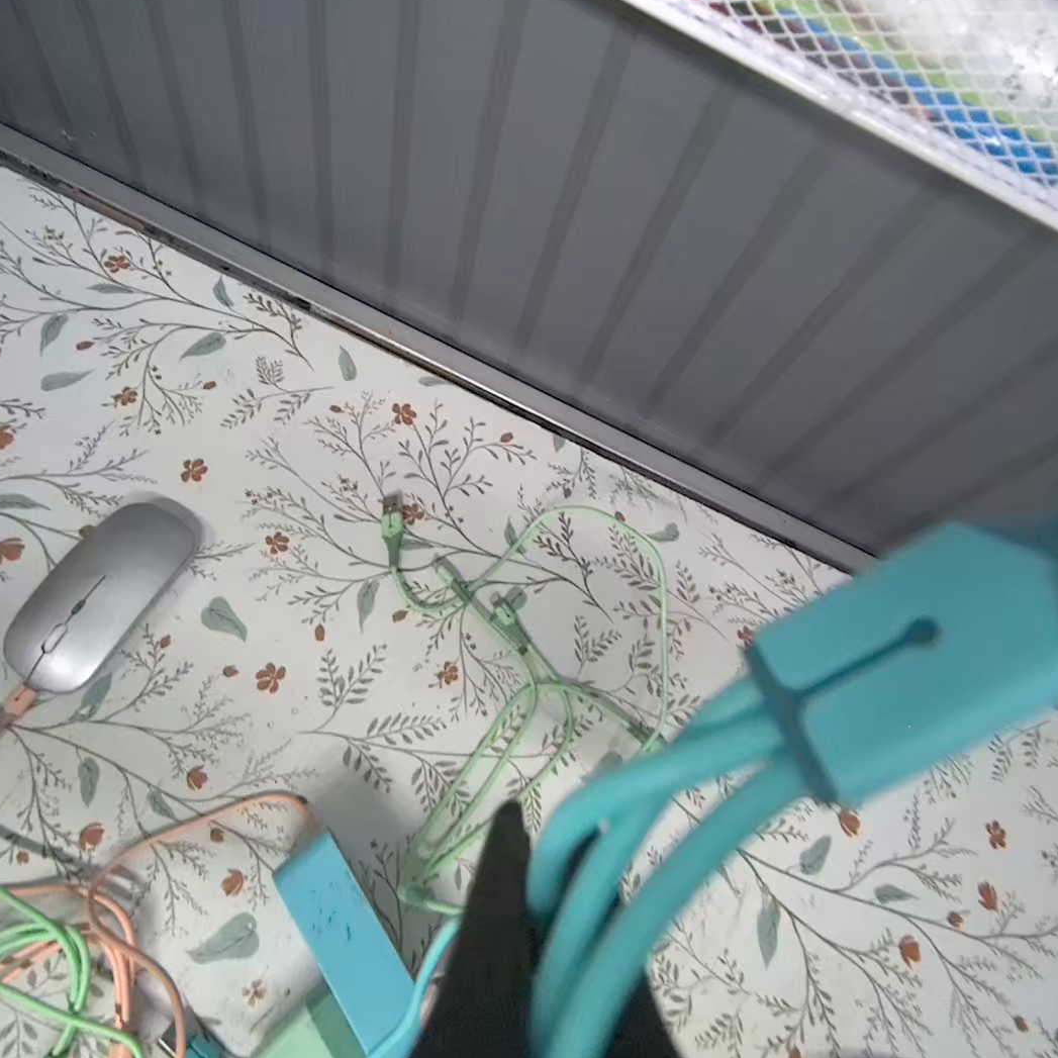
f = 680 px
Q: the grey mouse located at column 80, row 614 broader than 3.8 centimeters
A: yes
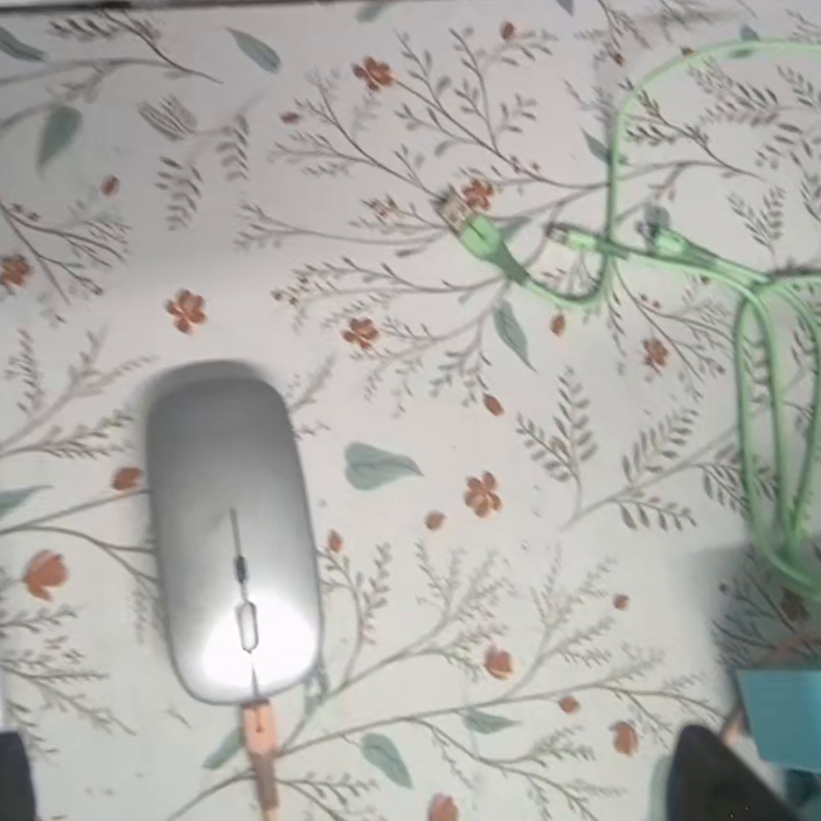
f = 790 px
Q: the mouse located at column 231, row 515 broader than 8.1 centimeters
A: no
